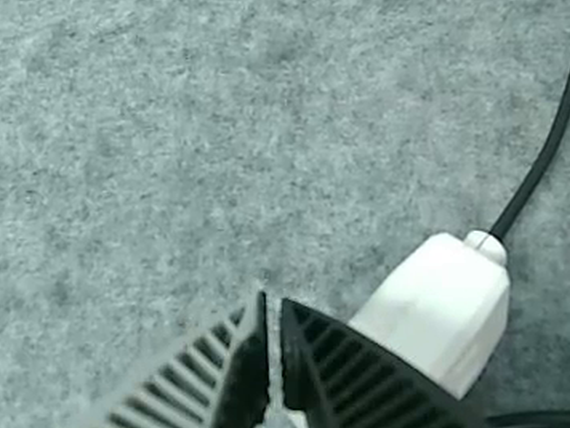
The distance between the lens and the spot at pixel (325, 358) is 11.4 centimeters.
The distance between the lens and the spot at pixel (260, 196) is 20.8 centimeters.
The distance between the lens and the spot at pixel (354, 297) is 19.6 centimeters.
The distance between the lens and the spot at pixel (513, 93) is 20.7 centimeters.
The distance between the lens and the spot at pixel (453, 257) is 15.5 centimeters.
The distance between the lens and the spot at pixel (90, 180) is 21.7 centimeters.
